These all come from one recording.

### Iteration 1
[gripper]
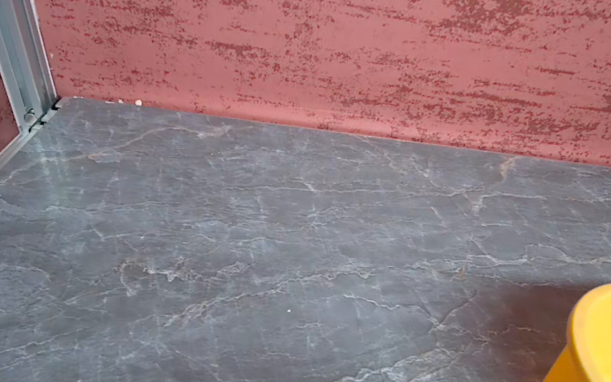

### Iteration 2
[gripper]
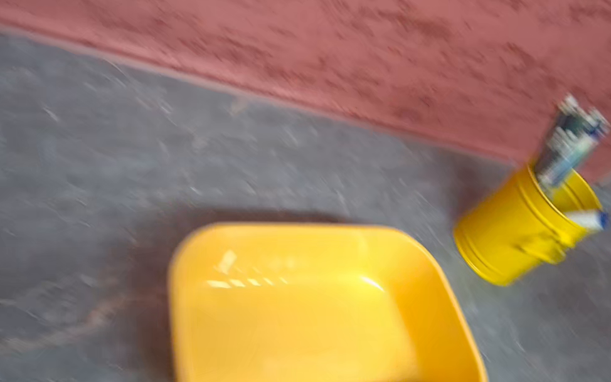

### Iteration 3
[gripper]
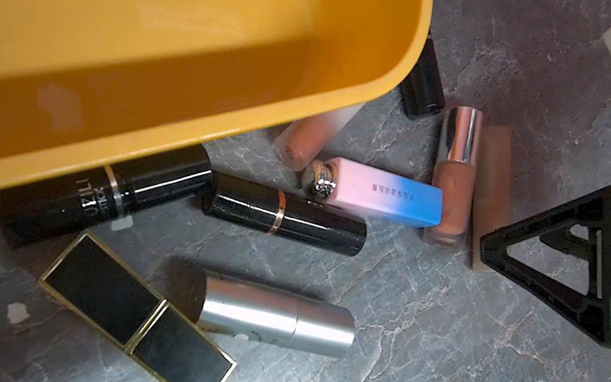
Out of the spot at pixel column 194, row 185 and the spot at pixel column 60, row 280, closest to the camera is the spot at pixel column 60, row 280.
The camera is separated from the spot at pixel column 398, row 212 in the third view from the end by 34.0 cm.
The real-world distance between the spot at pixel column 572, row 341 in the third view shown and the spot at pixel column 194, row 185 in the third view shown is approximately 30.6 cm.
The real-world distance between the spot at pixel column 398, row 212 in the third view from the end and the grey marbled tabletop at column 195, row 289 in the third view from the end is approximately 17.0 cm.
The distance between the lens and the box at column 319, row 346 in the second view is 35.7 cm.
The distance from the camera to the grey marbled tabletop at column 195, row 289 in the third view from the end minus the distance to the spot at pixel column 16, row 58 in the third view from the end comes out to -14.9 cm.
